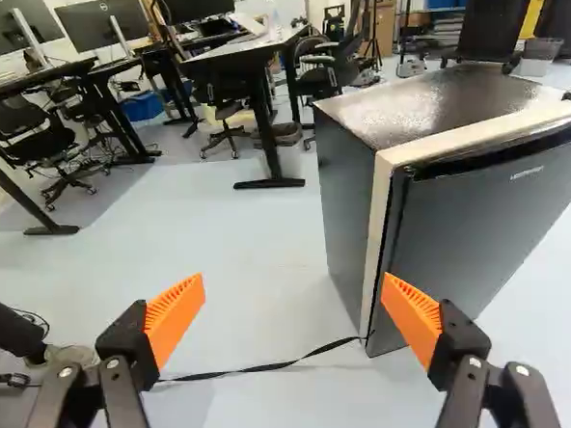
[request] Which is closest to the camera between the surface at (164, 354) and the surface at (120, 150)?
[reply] The surface at (164, 354).
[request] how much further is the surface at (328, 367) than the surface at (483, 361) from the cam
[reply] 0.72 m.
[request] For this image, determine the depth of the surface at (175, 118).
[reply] 3.90 m.
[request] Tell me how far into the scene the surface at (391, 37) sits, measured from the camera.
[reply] 4.15 m.
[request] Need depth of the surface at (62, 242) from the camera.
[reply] 1.77 m.
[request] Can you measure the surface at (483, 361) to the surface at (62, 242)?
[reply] 2.46 m.
